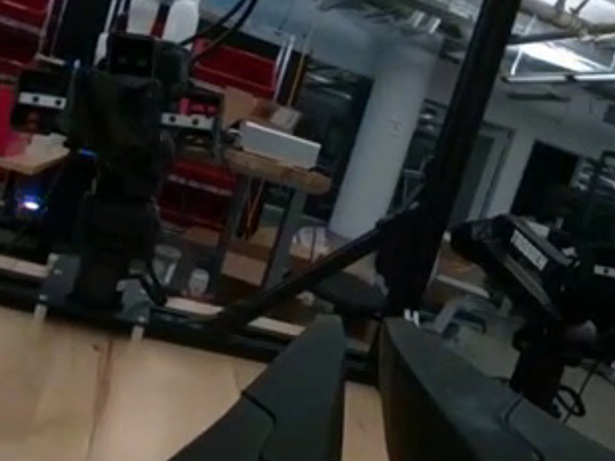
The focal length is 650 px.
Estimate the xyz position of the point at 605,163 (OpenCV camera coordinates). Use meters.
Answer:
(2.239, -0.503, 4.841)

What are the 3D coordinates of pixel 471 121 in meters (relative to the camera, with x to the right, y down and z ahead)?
(0.187, -0.124, 0.739)

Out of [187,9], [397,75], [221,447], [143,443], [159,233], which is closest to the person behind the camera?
[221,447]

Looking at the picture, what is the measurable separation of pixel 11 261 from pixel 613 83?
519.4cm

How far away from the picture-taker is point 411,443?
8.6 centimetres

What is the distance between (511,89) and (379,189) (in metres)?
1.280

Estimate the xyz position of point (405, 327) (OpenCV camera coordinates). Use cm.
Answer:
(1.5, 1.5, 10.1)

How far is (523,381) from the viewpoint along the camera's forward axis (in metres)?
0.868

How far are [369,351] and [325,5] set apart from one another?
14.969 ft

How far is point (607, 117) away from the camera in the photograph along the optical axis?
5126 millimetres

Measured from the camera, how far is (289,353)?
89mm

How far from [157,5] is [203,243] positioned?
136.6 cm

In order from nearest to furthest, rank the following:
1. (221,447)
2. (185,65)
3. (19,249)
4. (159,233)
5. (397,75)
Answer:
(221,447)
(185,65)
(159,233)
(19,249)
(397,75)

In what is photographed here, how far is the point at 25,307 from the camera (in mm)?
700

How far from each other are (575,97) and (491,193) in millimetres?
1041

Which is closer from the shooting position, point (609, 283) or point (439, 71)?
point (609, 283)

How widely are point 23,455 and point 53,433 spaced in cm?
4.0

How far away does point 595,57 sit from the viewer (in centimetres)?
507.1

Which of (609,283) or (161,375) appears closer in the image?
(161,375)

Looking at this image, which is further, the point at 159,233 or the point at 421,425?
the point at 159,233

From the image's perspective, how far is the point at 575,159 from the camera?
507.2 cm

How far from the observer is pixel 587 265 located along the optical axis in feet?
2.710

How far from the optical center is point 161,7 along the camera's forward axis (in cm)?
277.6
